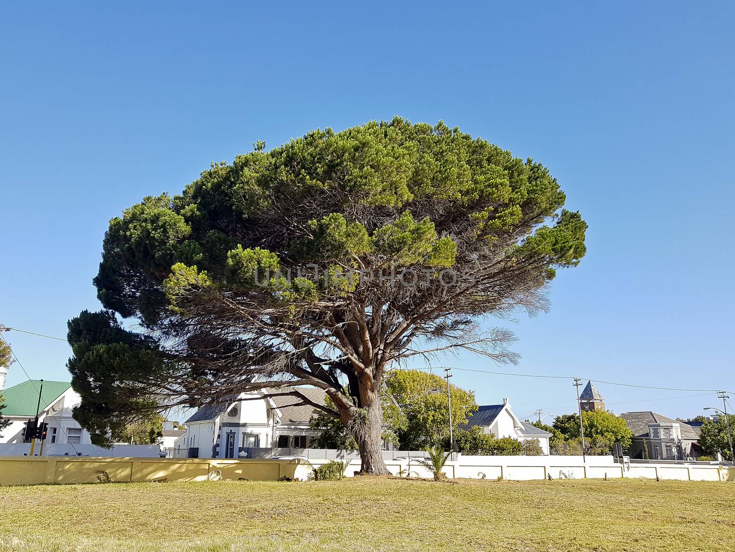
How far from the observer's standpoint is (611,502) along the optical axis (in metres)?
13.5

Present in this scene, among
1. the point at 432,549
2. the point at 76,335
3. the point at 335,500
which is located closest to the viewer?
the point at 432,549

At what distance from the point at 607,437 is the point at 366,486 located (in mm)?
50852

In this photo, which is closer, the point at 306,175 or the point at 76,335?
the point at 306,175

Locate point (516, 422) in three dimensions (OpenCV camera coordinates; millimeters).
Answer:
(12916, 12686, 49556)

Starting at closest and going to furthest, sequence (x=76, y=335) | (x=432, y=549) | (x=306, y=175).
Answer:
(x=432, y=549)
(x=306, y=175)
(x=76, y=335)

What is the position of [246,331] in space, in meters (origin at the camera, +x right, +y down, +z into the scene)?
(-3.56, 1.64, 16.79)

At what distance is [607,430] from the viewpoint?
193ft

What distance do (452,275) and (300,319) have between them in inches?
181

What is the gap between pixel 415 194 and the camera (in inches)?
627

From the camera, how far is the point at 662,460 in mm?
60111

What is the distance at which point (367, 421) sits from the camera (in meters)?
17.8

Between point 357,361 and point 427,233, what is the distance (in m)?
5.21

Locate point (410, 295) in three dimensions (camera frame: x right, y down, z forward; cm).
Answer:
(132, 60, 1761)

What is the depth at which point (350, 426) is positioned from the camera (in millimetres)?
17956

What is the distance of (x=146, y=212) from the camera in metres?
17.1

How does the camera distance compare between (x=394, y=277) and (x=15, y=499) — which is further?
(x=394, y=277)

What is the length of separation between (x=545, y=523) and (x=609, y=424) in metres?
54.5

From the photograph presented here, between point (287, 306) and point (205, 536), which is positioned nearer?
point (205, 536)

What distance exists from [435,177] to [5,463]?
15.0 metres

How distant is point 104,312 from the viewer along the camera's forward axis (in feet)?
62.8

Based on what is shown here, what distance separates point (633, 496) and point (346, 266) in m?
9.66

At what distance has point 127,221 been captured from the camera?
1810cm
